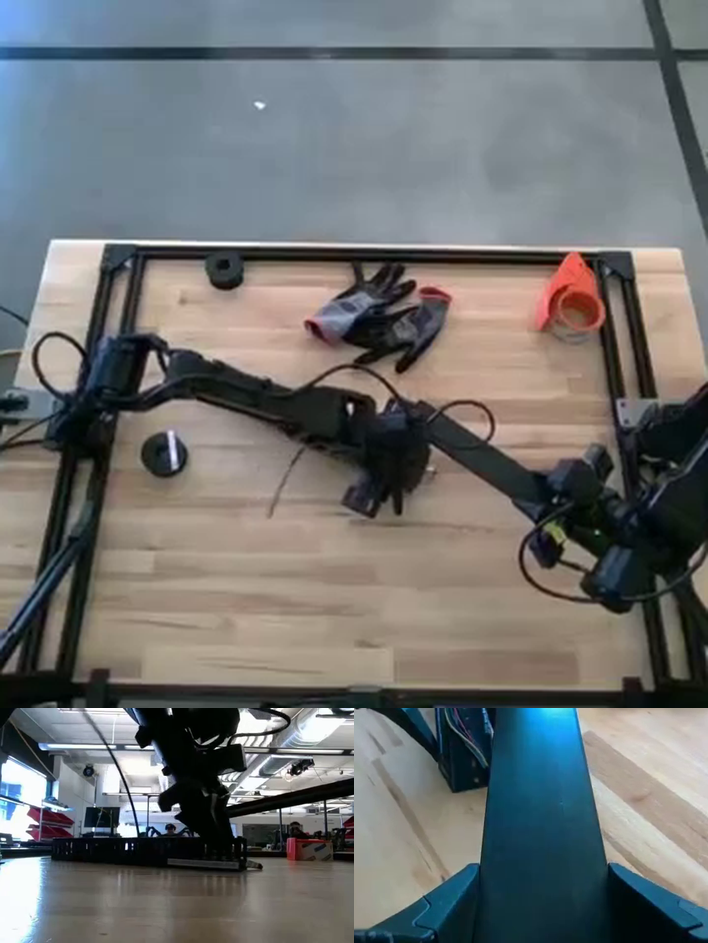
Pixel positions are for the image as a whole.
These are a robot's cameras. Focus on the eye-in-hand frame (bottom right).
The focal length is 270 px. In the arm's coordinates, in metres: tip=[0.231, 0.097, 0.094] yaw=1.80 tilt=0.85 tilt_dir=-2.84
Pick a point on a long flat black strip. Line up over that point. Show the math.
Long flat black strip: pixel (538, 788)
Where the gripper would land: (544, 876)
Offset right in the picture ≈ -0.001 m
Offset up in the picture ≈ 0.036 m
Picture right, in the arm's axes = (cos(yaw), sin(yaw)) = (cos(1.80), sin(1.80)) = (-0.227, 0.974)
Picture up, in the arm's axes = (-sin(yaw), cos(yaw)) = (-0.974, -0.227)
Move = offset right × picture right + offset up × picture up = -0.001 × (-0.227, 0.974) + 0.036 × (-0.974, -0.227) = (-0.035, -0.009) m
Target = tip + move = (0.231, 0.097) + (-0.035, -0.009) = (0.196, 0.088) m
Distance to move = √((-0.035)² + (-0.009)²) = 0.036 m
Lined up before moving (within 0.02 m)? 0.036 ≥ 0.02, so no
